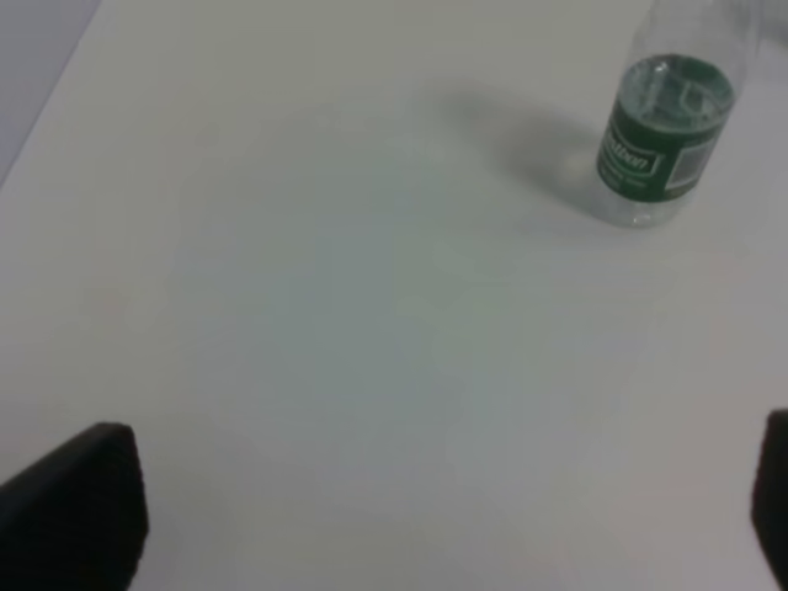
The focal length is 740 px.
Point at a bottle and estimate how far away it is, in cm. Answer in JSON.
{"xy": [693, 52], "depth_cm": 36.8}
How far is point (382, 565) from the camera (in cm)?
34.3
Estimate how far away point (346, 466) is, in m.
0.371
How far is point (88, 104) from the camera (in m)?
0.530
